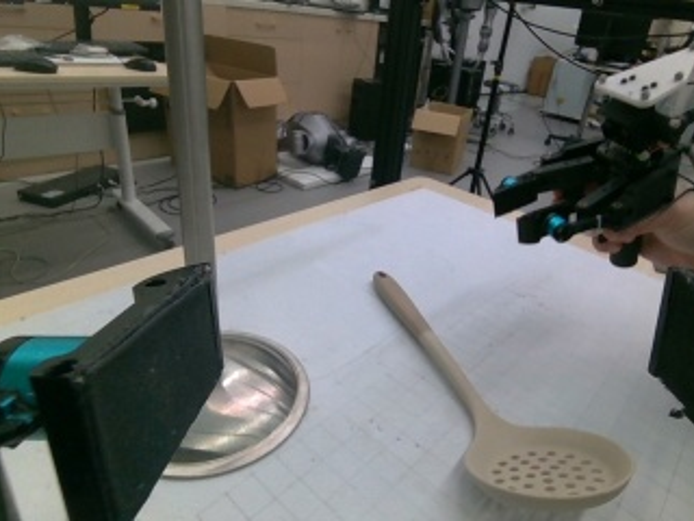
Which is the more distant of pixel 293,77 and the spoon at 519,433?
My answer is pixel 293,77.
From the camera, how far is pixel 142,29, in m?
About 2.24 meters from the camera.
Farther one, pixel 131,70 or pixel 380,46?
It would be pixel 380,46.
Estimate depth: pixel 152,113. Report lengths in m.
Roughly 2.45 meters.
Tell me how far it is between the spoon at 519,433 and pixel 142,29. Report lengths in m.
Around 2.48 meters, point to point.
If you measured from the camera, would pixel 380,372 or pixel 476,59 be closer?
Should be pixel 380,372.
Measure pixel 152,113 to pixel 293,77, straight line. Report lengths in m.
They're about 0.94 meters apart.
